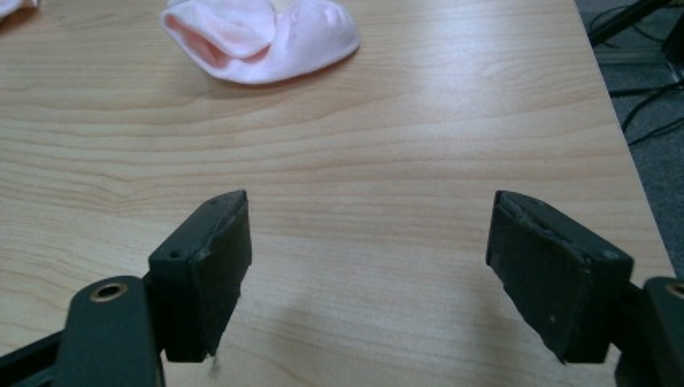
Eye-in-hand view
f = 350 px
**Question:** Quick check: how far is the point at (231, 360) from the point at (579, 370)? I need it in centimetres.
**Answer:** ~9.9 centimetres

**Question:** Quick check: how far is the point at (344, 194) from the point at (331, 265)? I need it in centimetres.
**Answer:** ~3.1 centimetres

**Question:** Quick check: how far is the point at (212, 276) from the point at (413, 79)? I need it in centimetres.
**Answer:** ~14.6 centimetres

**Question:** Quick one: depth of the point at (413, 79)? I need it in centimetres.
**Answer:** ~18.0 centimetres

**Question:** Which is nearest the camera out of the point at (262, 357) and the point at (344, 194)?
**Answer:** the point at (262, 357)

